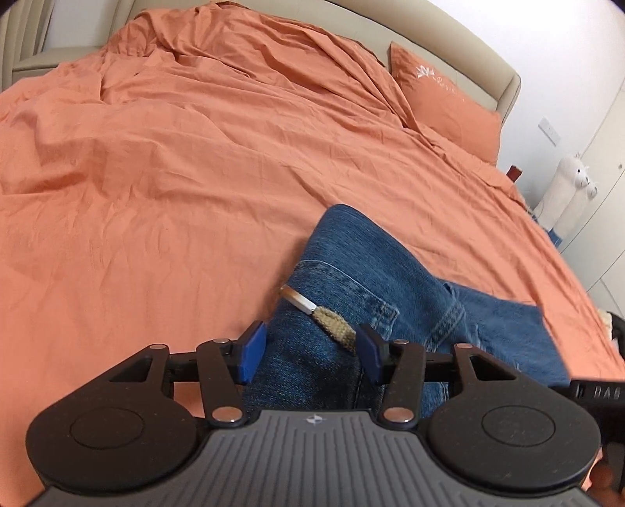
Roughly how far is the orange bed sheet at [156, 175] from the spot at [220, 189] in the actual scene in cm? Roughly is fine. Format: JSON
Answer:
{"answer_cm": 7}
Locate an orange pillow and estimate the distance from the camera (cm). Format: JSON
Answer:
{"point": [441, 93], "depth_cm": 95}
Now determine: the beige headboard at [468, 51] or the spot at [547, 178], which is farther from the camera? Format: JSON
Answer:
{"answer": "spot at [547, 178]"}
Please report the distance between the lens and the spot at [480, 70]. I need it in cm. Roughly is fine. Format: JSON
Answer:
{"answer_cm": 107}
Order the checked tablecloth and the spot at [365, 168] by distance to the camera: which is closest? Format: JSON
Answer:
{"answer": null}
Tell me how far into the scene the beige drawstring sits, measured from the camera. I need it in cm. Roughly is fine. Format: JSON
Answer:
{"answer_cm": 16}
